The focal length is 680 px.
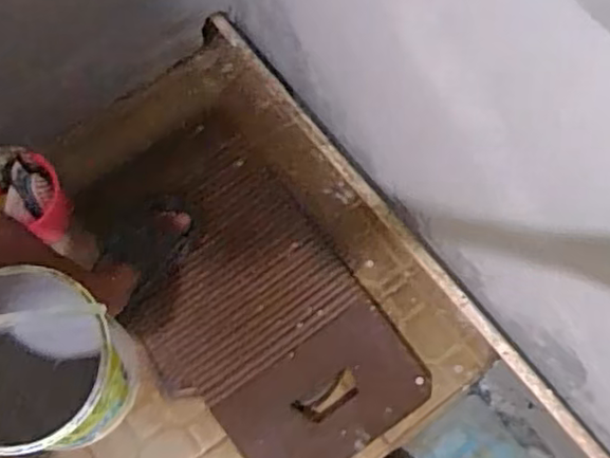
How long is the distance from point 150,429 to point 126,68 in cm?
70.1

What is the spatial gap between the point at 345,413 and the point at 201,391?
248 millimetres

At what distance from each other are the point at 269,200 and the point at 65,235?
362mm

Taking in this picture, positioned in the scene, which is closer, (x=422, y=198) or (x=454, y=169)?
(x=454, y=169)

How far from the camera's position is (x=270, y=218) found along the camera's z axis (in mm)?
1261

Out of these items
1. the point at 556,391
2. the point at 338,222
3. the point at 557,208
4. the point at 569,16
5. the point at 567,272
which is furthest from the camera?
the point at 338,222

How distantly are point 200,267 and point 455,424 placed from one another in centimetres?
58.8

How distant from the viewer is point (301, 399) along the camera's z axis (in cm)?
113.3

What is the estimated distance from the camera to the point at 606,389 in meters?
0.91

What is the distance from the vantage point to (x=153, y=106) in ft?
4.49

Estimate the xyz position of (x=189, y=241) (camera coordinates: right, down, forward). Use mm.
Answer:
(-205, 23, 1220)

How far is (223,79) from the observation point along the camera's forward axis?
4.429 ft

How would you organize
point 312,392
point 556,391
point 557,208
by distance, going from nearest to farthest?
1. point 557,208
2. point 556,391
3. point 312,392

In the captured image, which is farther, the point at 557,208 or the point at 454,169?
the point at 454,169

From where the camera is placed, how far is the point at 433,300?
1197mm

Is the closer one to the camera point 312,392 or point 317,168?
point 312,392

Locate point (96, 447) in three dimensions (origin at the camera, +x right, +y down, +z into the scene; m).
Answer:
(-0.347, 0.365, 1.142)

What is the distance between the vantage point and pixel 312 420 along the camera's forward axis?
1112 millimetres

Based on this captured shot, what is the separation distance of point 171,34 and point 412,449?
0.94 m

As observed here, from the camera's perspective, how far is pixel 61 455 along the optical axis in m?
1.40

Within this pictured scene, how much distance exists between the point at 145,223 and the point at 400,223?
18.09 inches

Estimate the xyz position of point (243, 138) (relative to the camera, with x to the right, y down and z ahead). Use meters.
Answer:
(-0.118, -0.174, 1.316)

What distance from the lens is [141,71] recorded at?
1.38 meters
